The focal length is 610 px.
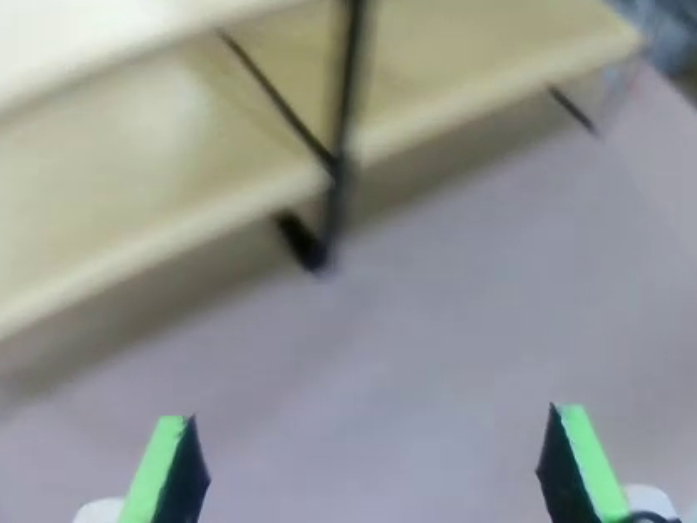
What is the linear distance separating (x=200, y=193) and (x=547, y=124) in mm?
475

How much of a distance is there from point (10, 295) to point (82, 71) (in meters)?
0.202

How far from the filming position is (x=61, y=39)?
0.263 metres

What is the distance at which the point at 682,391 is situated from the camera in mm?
561

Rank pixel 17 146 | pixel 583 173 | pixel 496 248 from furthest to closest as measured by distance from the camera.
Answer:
pixel 583 173 → pixel 496 248 → pixel 17 146

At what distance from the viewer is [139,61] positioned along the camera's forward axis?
0.887 feet

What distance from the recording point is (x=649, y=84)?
79.2 centimetres

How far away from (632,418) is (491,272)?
20.7 cm

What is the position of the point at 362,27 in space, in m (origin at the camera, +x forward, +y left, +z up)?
(0.332, -0.008, 0.134)

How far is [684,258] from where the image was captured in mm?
643

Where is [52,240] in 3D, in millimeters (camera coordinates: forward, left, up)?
(407, 215, 15)

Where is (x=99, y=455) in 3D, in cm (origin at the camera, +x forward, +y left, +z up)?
(48.2, 21.7, -16.8)

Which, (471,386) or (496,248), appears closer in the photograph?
(471,386)

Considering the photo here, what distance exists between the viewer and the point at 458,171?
2.203 feet

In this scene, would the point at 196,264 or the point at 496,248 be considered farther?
the point at 496,248

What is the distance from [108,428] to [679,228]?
2.174 ft

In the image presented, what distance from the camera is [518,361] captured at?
22.22 inches

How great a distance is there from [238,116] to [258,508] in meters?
0.324

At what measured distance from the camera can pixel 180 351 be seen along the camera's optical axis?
538mm

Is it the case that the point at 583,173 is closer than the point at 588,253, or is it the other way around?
the point at 588,253

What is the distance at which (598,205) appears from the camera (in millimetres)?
667

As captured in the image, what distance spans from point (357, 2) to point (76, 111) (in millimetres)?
286

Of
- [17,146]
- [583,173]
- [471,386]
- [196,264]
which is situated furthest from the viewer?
[583,173]
